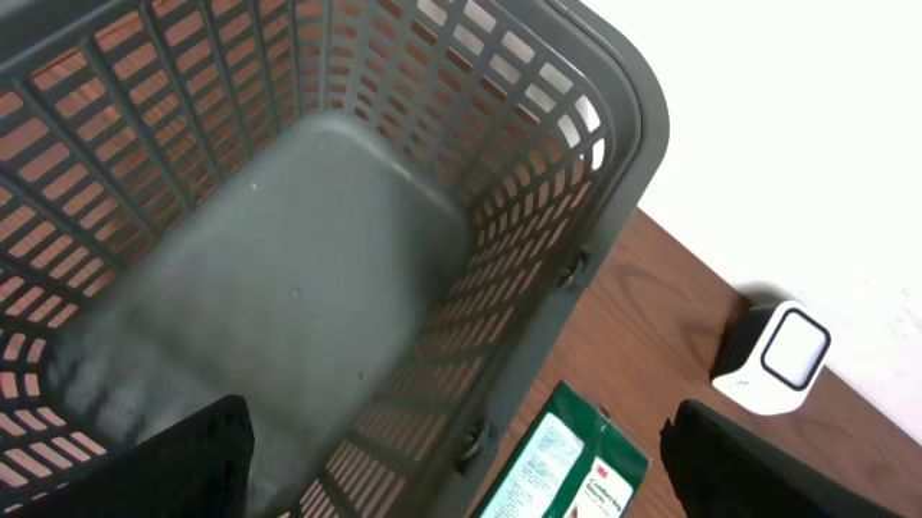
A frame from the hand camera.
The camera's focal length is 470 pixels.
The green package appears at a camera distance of 482 mm.
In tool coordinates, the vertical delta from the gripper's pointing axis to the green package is 341 mm down.
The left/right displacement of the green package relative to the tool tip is 111 mm right.
